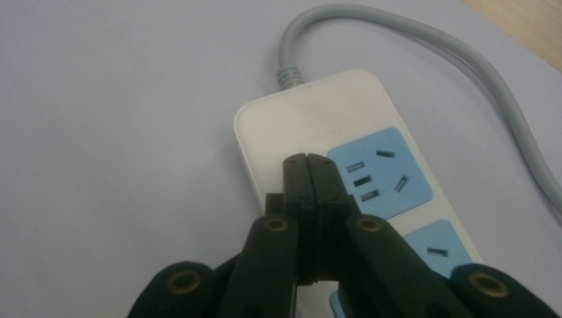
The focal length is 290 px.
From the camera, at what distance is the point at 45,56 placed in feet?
0.522

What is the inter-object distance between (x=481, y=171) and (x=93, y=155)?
20.1 centimetres

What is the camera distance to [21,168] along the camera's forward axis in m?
0.138

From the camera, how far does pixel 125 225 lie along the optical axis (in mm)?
133

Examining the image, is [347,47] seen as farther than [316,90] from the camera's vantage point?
Yes

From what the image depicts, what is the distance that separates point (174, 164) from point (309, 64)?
9.5 cm

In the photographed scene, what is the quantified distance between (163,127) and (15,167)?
0.071 metres

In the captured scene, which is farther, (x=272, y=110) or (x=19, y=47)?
(x=19, y=47)

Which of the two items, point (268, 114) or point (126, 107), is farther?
point (126, 107)

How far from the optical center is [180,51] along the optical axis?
0.166m

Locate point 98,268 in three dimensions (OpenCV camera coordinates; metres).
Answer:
(-0.080, 0.048, 0.126)

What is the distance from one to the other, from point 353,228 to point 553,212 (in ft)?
0.479

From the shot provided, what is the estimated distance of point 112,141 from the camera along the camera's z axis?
146 millimetres

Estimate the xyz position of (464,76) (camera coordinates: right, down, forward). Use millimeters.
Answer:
(111, -50, 172)

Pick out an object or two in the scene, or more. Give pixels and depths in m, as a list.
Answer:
- white power strip [318,105]: 0.127 m

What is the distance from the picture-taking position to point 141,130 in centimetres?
14.9

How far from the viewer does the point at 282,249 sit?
0.062m

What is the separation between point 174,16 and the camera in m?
0.174
